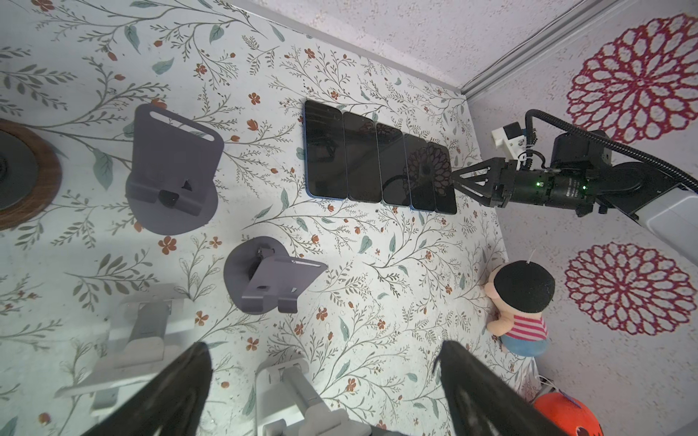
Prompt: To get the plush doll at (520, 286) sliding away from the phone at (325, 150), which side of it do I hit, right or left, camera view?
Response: left

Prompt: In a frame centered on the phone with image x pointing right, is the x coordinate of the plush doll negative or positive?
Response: positive

